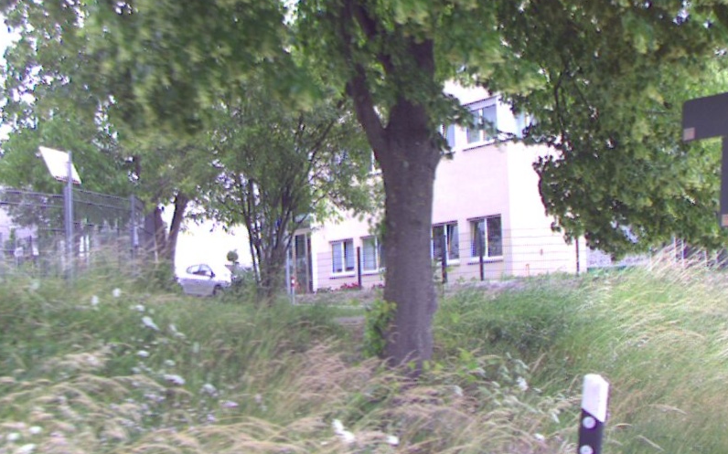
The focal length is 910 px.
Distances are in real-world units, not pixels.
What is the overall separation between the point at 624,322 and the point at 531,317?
1107 mm

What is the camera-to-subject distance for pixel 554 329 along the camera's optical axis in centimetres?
1146

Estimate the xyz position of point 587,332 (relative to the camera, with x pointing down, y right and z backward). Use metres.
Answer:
(1.32, 2.80, -11.81)

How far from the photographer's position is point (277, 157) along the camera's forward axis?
48.3ft

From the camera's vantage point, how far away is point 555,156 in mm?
9982

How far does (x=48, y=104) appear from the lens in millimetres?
6147

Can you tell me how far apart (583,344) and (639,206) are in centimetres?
259

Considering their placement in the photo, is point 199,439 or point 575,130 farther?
point 575,130

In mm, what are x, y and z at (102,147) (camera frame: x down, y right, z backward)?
(-1911, -6546, -22396)

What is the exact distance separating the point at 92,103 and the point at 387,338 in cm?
305

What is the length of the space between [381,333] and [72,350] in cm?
264

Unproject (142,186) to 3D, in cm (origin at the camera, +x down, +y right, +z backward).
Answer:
(-95, -539, -2172)

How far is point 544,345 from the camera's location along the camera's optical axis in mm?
11363

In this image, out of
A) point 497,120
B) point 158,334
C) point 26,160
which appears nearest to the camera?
point 497,120

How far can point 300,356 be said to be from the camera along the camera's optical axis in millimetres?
8832

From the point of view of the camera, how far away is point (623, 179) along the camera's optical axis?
28.0 feet

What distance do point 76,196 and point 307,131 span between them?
25.1ft

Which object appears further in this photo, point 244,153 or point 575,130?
point 244,153

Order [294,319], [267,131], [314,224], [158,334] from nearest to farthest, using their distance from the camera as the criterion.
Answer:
1. [158,334]
2. [294,319]
3. [267,131]
4. [314,224]

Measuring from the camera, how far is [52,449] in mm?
5152

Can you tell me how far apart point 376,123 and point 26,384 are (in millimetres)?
3468

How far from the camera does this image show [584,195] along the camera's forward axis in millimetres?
9711

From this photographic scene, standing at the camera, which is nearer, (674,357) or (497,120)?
(497,120)
